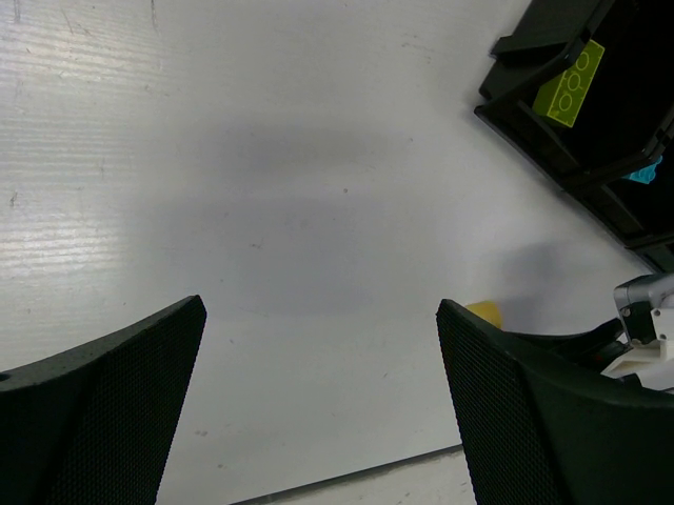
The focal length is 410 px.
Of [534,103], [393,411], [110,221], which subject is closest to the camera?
[110,221]

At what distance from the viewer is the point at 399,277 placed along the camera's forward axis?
1.146ft

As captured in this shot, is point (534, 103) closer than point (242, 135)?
No

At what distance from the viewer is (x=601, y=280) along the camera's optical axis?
45.4 cm

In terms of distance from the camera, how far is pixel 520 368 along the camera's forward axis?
8.5 cm

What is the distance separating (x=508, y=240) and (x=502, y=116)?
5.02 inches

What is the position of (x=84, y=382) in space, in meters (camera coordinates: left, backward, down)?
(0.049, -0.080, 0.025)

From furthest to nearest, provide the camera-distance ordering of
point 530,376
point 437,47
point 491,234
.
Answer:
point 491,234
point 437,47
point 530,376

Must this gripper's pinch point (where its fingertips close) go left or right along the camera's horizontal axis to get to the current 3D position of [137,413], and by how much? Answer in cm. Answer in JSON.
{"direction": "left", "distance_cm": 4.3}

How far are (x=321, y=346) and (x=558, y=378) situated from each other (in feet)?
0.90

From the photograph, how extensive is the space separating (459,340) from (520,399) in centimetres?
4.1

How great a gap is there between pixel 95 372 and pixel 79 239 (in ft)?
0.66

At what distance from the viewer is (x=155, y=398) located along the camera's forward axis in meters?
0.11

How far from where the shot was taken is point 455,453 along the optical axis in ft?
1.49

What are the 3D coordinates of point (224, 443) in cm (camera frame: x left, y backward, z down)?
(9.1, -33.8, 15.5)

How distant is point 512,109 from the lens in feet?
0.96

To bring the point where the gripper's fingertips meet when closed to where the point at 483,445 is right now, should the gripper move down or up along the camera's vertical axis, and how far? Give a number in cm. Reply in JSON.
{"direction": "down", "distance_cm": 3.0}

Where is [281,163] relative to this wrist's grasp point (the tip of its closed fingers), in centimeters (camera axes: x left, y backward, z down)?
(3.1, -13.2, -8.0)

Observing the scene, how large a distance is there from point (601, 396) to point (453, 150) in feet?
0.95

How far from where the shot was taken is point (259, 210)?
286 millimetres

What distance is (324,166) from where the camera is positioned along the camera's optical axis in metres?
0.29

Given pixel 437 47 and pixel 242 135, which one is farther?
pixel 437 47

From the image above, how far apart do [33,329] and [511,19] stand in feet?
1.31

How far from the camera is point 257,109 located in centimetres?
26.4

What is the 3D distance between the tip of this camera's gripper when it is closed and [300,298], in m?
0.17

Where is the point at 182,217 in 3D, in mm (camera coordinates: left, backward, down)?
(100, -268, -25)

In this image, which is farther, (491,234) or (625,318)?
(491,234)
